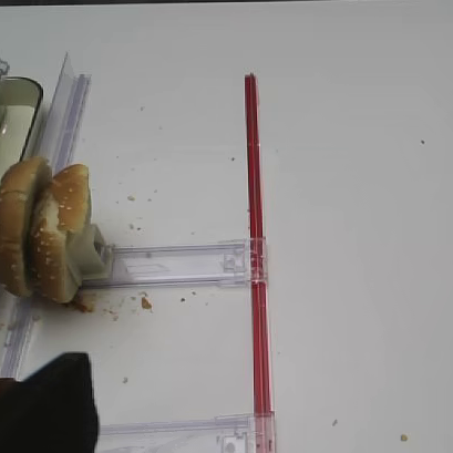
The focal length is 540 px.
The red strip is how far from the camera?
Approximately 38.4 centimeters
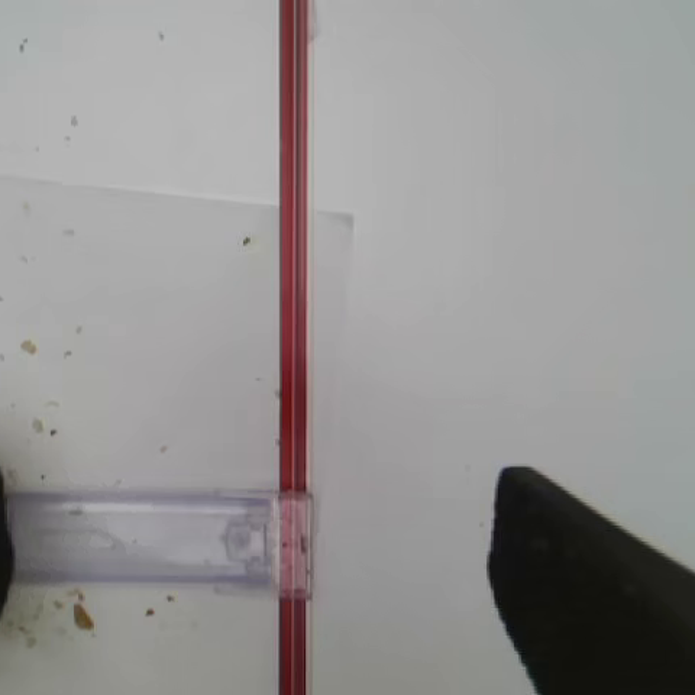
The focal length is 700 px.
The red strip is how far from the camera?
Approximately 26.8 centimeters
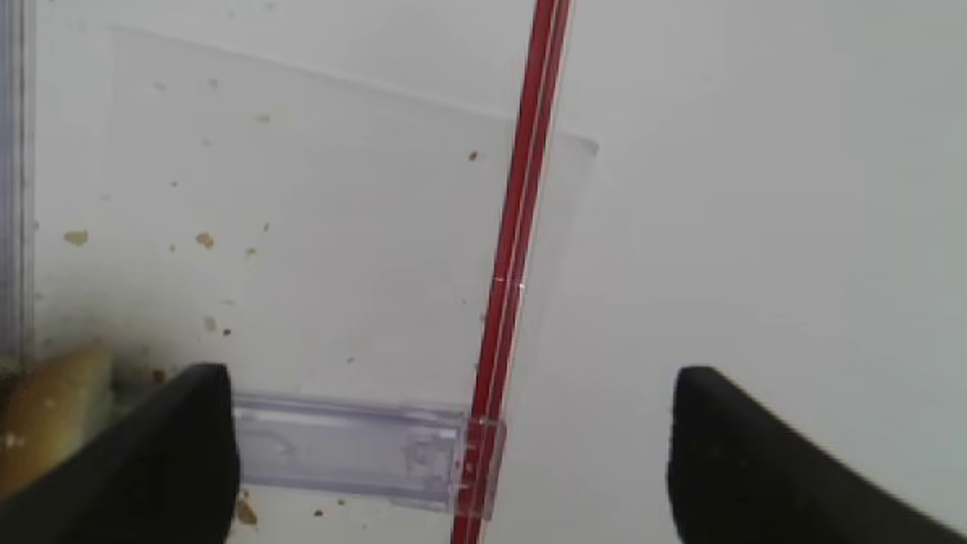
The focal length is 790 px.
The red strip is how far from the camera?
Approximately 28.8 centimeters
